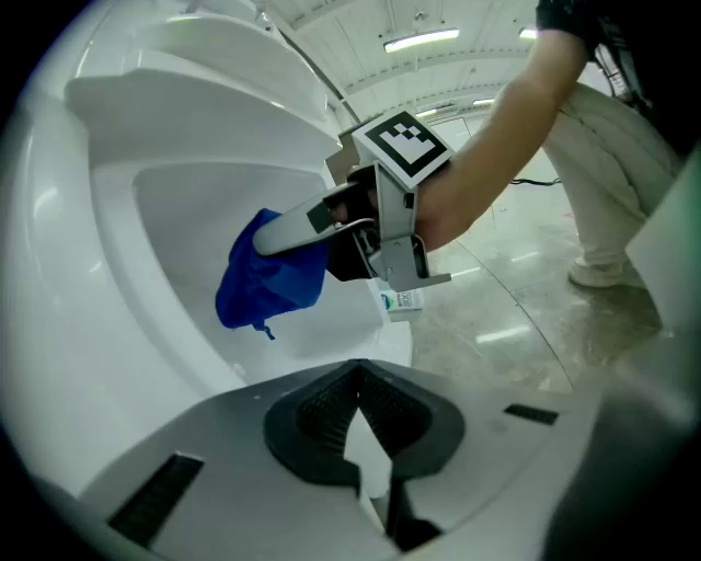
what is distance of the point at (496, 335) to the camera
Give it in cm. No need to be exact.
24 cm
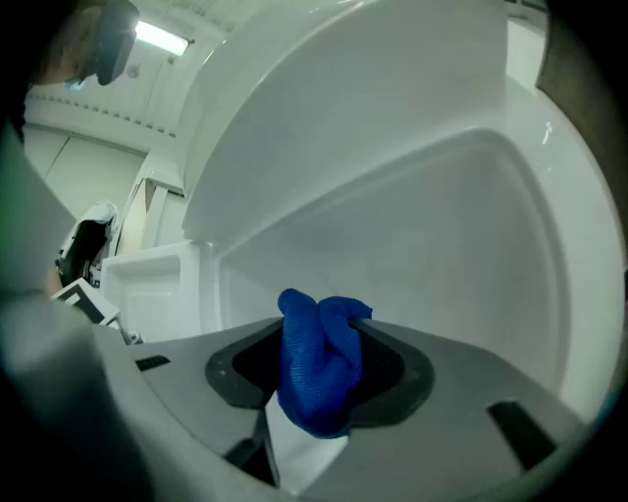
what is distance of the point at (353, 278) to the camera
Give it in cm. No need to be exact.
20 cm
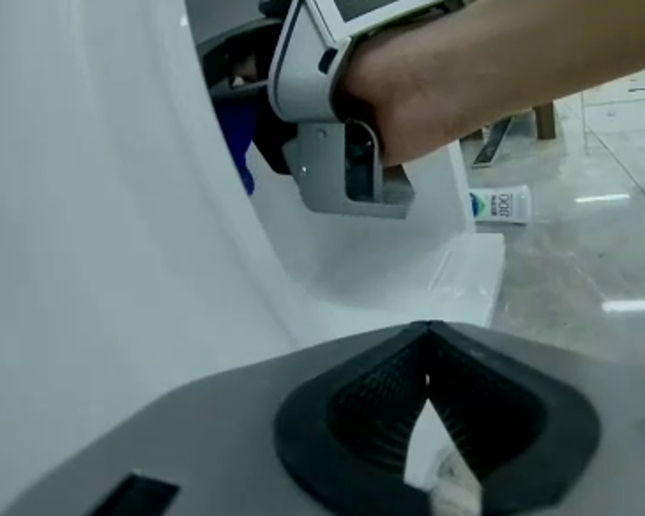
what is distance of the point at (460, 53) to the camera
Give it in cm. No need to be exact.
7 cm
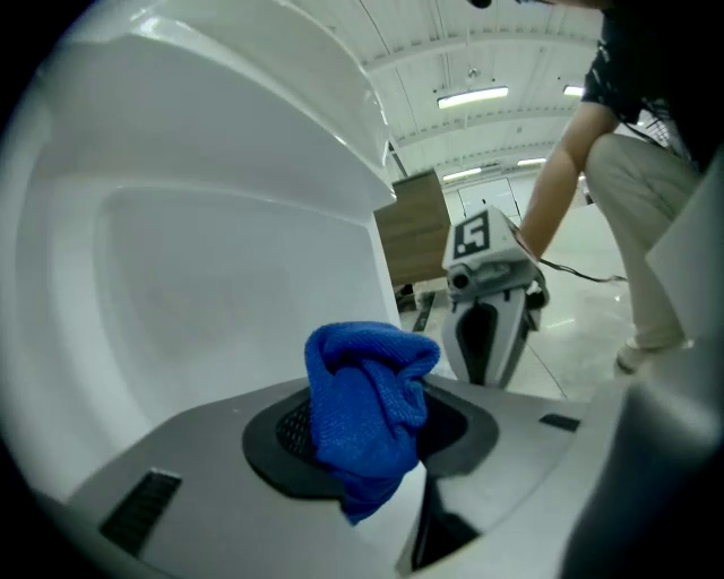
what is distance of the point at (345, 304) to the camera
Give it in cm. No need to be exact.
17 cm
